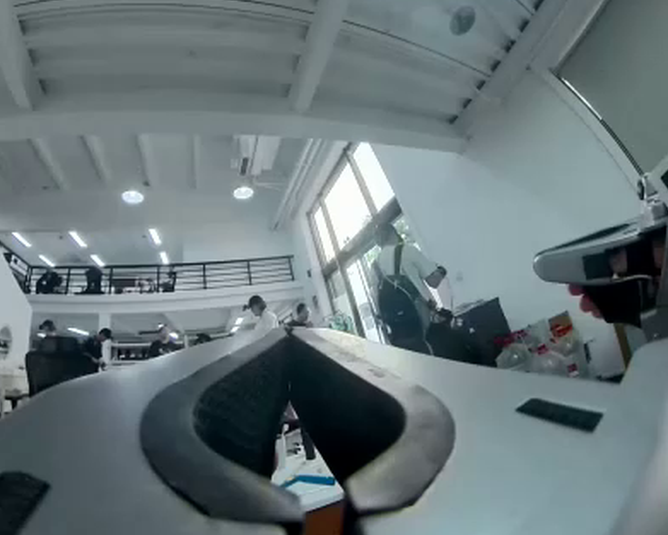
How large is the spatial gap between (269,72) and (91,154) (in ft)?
21.47

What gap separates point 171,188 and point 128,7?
6897mm

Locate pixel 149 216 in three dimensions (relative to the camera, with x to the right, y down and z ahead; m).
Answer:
(-5.202, -1.248, 6.091)

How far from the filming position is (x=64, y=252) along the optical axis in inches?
201.49

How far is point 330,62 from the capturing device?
150.8cm

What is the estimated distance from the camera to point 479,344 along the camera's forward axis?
2.15 metres

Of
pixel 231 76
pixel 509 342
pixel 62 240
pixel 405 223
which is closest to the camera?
pixel 231 76

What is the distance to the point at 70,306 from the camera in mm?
4674

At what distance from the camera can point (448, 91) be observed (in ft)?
6.99

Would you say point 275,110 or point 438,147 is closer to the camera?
point 275,110

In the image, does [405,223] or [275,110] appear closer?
[275,110]

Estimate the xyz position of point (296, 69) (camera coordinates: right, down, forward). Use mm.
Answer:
(-225, -1402, 1481)

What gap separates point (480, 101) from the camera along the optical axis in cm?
231.4

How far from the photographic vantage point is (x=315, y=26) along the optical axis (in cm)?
115.4

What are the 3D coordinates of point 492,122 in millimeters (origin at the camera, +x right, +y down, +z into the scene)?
(1756, -1417, 2319)

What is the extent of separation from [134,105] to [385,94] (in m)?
2.03

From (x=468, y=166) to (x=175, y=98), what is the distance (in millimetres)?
3018

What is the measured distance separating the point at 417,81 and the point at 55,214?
354.15 inches

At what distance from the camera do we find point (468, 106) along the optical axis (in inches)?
95.59

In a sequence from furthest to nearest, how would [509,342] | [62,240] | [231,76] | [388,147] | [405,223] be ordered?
1. [62,240]
2. [405,223]
3. [388,147]
4. [509,342]
5. [231,76]

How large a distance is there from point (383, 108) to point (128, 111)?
2113 mm

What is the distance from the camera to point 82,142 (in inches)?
155.92

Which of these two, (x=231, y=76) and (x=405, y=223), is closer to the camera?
(x=231, y=76)
